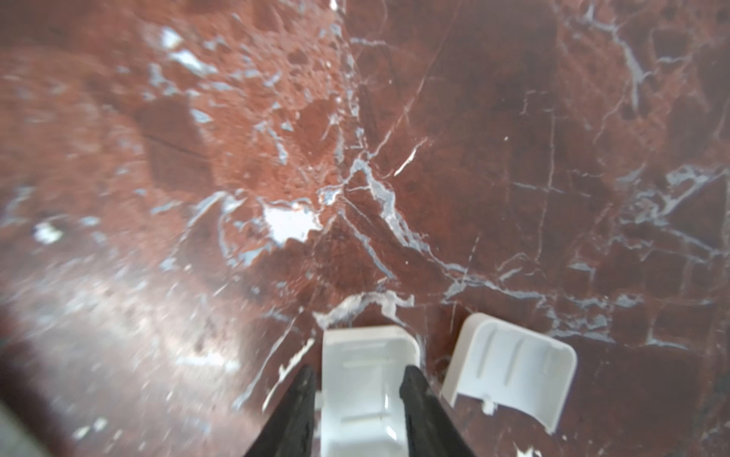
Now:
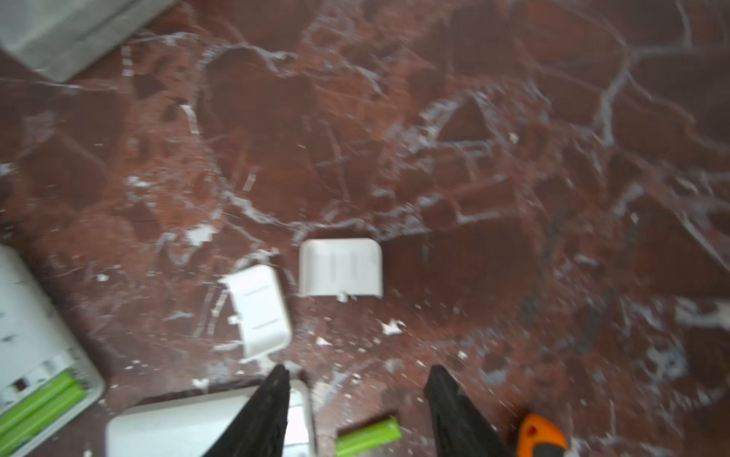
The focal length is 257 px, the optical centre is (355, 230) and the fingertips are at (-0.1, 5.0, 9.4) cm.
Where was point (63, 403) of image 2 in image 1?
out of view
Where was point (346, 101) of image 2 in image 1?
[592, 97]
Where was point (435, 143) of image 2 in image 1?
[664, 221]
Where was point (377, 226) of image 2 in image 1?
[559, 313]
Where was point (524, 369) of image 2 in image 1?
out of view
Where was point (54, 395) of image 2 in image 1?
out of view
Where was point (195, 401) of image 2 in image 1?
out of view
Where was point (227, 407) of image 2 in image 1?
out of view
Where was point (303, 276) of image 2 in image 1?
[461, 366]
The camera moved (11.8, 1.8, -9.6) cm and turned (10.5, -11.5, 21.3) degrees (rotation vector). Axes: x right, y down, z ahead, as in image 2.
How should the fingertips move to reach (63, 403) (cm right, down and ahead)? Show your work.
Match in image 1: out of view, so can't triangulate
Estimated depth ≈ 17.3 cm
Right of the camera ≈ -19.7 cm
Down from the camera ≈ 10.9 cm
From the fingertips = (right, down, depth) - fingertips = (-19.7, 10.9, 17.3) - (-0.1, 5.0, 9.4) = (-19.6, 5.9, 7.9) cm
Is that point where the fingertips would close? no
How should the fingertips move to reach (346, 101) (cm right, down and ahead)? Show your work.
Match in image 1: (592, 97)
Lens distortion: small
With the camera's turn undone = (592, 97) rotated by (-10.5, 11.5, -21.3) degrees = (602, 41)
Shift in x = 602 - 346 = 256 px
Pixels from centre = 602 - 355 = 247 px
Depth = (focal length · move right - pixels from centre · move ahead) / shift = (257 · 11.8 - 247 · (-9.6)) / 256 = (3032.6 - (-2371.2)) / 256 = 5403.8 / 256 = 21.1 cm
Right of the camera ≈ -0.7 cm
Down from the camera ≈ -9.8 cm
From the fingertips = (right, down, depth) - fingertips = (-0.7, -9.8, 21.1) - (-0.1, 5.0, 9.4) = (-0.6, -14.8, 11.7) cm
Is that point where the fingertips would close? no
